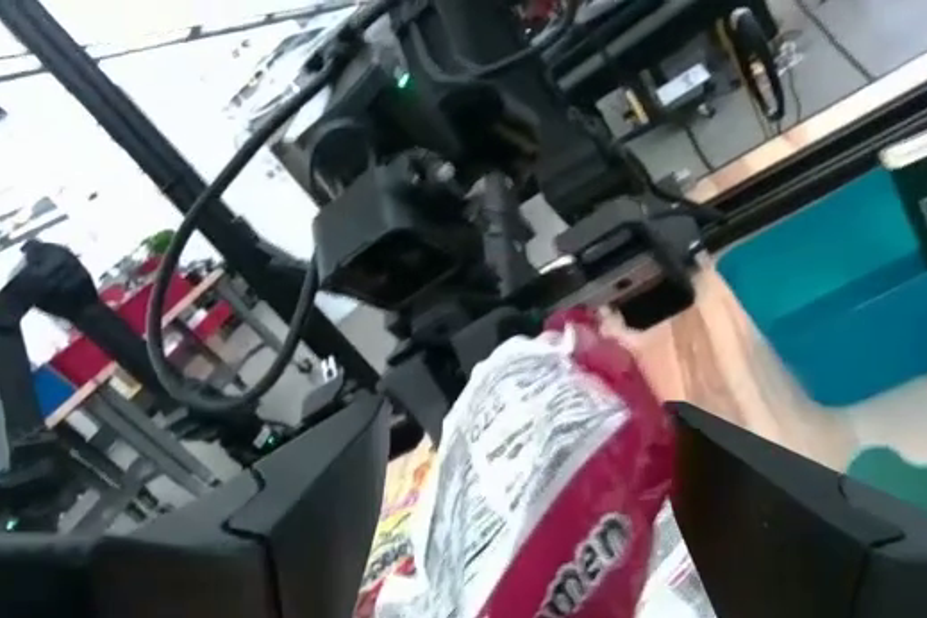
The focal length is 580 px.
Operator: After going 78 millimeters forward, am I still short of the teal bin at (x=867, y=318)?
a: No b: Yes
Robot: b: Yes
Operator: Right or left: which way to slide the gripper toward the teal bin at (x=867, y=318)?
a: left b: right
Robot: b: right
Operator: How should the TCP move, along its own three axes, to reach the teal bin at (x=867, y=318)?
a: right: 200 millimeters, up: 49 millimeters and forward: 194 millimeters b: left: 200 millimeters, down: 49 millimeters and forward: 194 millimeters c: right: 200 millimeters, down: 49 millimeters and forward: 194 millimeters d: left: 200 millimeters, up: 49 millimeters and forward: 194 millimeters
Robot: c: right: 200 millimeters, down: 49 millimeters and forward: 194 millimeters
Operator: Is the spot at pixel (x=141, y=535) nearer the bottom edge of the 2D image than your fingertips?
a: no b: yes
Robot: b: yes
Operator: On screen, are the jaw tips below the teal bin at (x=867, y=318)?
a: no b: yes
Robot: b: yes
